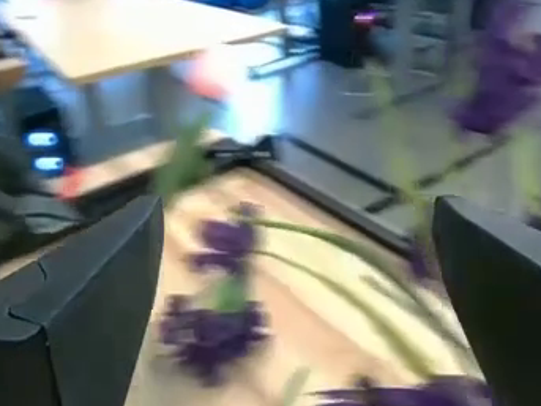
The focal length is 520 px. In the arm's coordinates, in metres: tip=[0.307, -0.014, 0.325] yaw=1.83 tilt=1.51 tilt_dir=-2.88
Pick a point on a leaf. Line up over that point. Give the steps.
Leaf: at (294, 384)
Going straight down, the gripper lands: below the image
Offset right in the image ≈ -0.014 m
Offset up in the image ≈ 0.241 m
Image right, in the arm's axes = (cos(yaw), sin(yaw)) = (cos(1.83), sin(1.83)) = (-0.256, 0.967)
Image up, in the arm's axes = (-sin(yaw), cos(yaw)) = (-0.967, -0.256)
Move = offset right × image right + offset up × image up = -0.014 × (-0.256, 0.967) + 0.241 × (-0.967, -0.256) = (-0.229, -0.075) m
Target = tip + move = (0.307, -0.014) + (-0.229, -0.075) = (0.078, -0.089) m
Distance to move = √((-0.229)² + (-0.075)²) = 0.241 m
Already lined up (within 0.02 m)? 0.241 ≥ 0.02, so no
